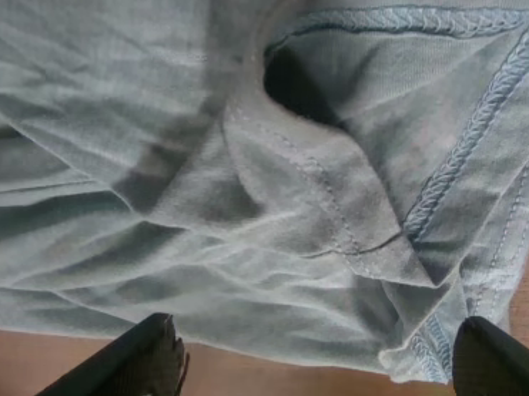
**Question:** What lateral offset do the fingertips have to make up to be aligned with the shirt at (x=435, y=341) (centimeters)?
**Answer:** right: 4.3 cm

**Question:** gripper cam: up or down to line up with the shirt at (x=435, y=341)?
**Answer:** down

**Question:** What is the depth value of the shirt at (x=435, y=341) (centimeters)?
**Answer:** 16.4 cm

